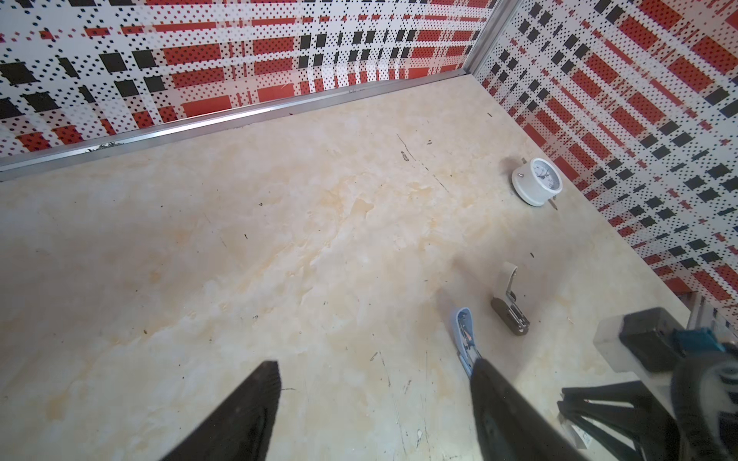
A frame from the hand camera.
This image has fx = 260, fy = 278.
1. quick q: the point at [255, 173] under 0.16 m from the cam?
no
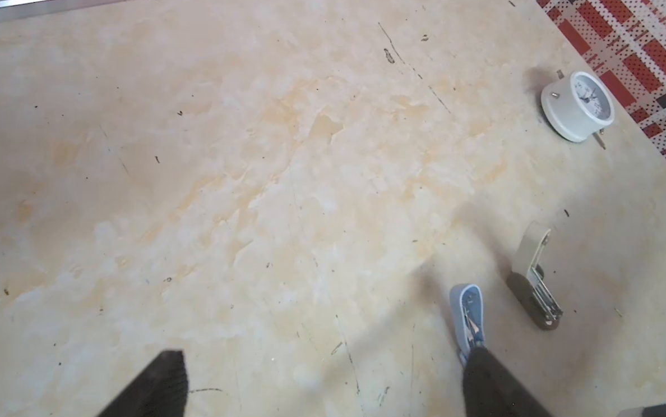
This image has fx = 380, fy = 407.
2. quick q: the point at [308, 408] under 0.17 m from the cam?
no
